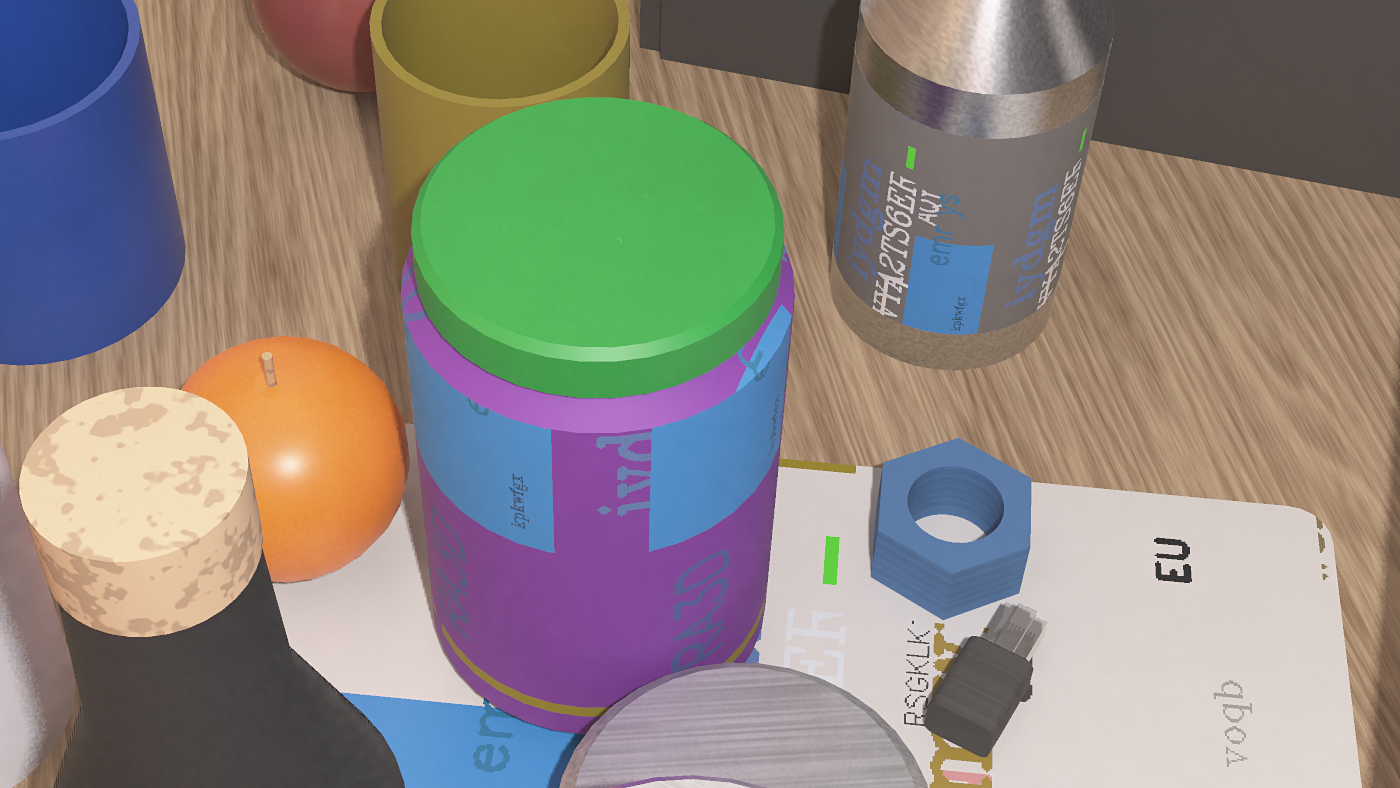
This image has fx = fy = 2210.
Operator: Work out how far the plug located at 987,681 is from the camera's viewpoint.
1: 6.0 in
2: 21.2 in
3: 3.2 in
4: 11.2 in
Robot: 2
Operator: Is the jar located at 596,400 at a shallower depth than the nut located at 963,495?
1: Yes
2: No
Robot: 1
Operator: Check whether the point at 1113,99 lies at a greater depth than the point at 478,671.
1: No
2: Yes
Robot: 2
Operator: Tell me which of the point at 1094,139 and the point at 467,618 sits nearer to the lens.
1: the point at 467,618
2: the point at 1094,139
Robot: 1
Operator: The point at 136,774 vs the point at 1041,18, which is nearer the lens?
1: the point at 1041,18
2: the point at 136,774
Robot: 2
